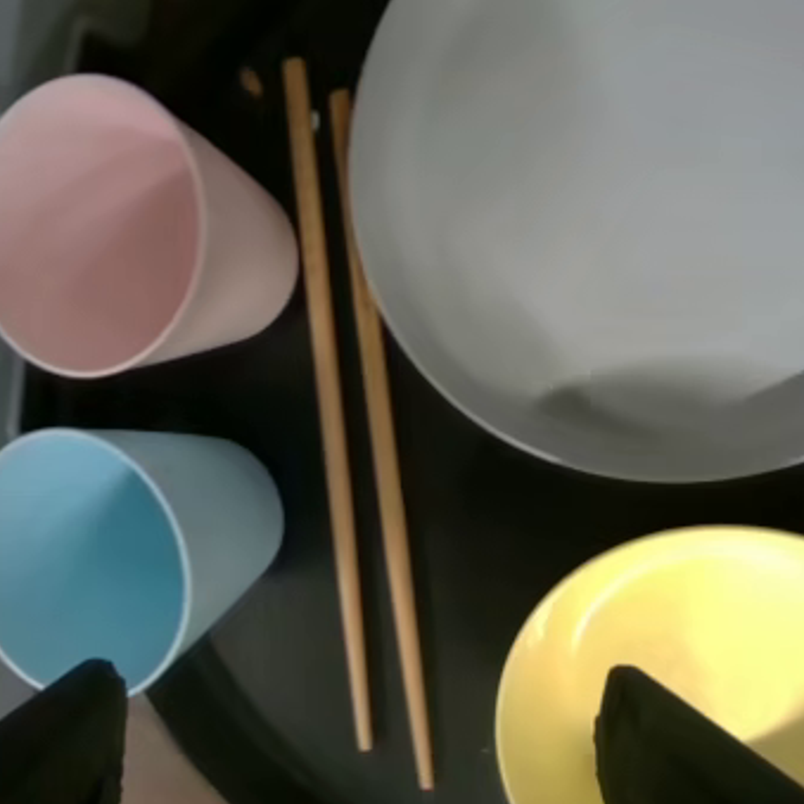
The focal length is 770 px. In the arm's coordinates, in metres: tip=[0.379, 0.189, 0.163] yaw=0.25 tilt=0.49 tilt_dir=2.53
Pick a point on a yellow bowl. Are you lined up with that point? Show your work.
Yellow bowl: pixel (786, 636)
Where the gripper would land: (525, 497)
Offset right in the image: about 0.077 m
Offset up in the image: about -0.037 m
Image right, in the arm's axes = (cos(yaw), sin(yaw)) = (cos(0.25), sin(0.25)) = (0.969, 0.247)
Image up, in the arm's axes = (-sin(yaw), cos(yaw)) = (-0.247, 0.969)
Move = offset right * image right + offset up * image up = 0.077 * (0.969, 0.247) + (-0.037) * (-0.247, 0.969) = (0.084, -0.017) m
Target = tip + move = (0.379, 0.189) + (0.084, -0.017) = (0.463, 0.172) m
Length of the move = sqrt(0.084^2 + (-0.017)^2) = 0.086 m
Lined up (within 0.02 m)? 0.086 >= 0.02, so no
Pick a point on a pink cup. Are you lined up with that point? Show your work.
Pink cup: pixel (134, 259)
Where the gripper would land: (525, 497)
Offset right in the image: about -0.120 m
Offset up in the image: about 0.076 m
Image right, in the arm's axes = (cos(yaw), sin(yaw)) = (cos(0.25), sin(0.25)) = (0.969, 0.247)
Image up, in the arm's axes = (-sin(yaw), cos(yaw)) = (-0.247, 0.969)
Move = offset right * image right + offset up * image up = -0.120 * (0.969, 0.247) + 0.076 * (-0.247, 0.969) = (-0.135, 0.044) m
Target = tip + move = (0.379, 0.189) + (-0.135, 0.044) = (0.244, 0.233) m
Length of the move = sqrt((-0.135)^2 + 0.044^2) = 0.142 m
Lined up (within 0.02 m)? 0.142 >= 0.02, so no
